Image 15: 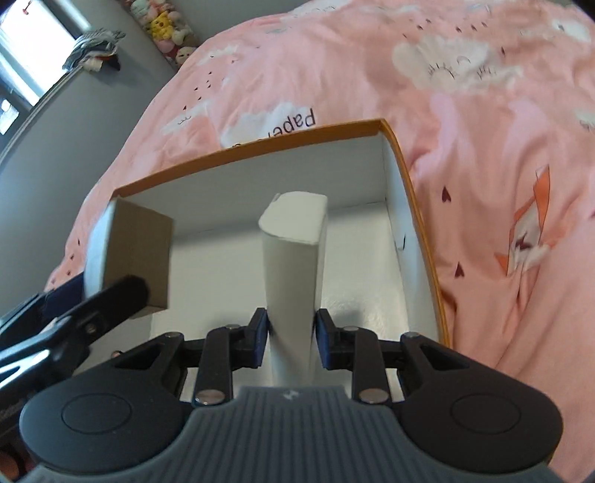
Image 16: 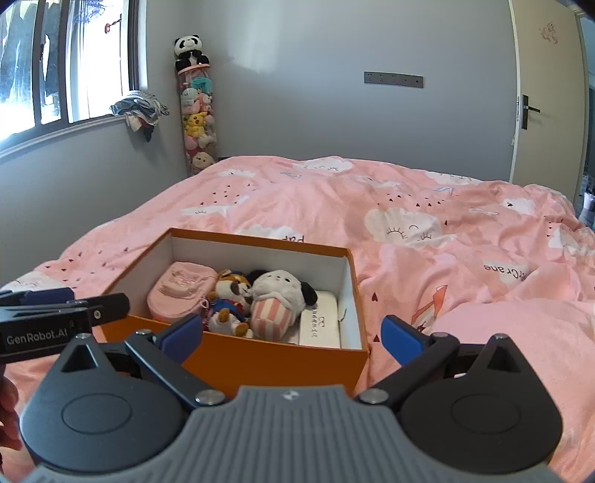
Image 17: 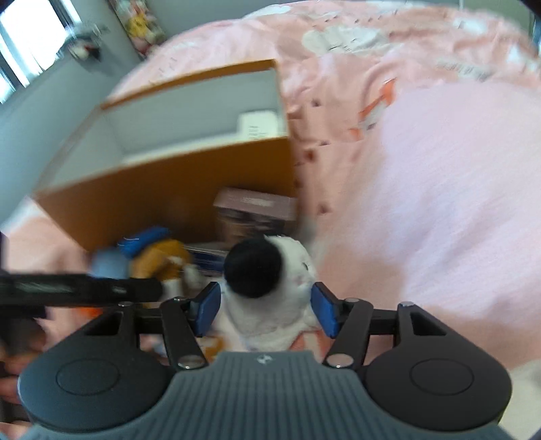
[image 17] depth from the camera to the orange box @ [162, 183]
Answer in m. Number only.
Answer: 0.195
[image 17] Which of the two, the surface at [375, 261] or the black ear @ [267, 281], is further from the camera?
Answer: surface at [375, 261]
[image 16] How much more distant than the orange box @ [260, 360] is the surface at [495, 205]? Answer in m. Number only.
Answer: 0.521
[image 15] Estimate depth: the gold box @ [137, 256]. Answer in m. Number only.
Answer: 0.136
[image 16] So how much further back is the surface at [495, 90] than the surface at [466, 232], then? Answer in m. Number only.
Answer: 0.717
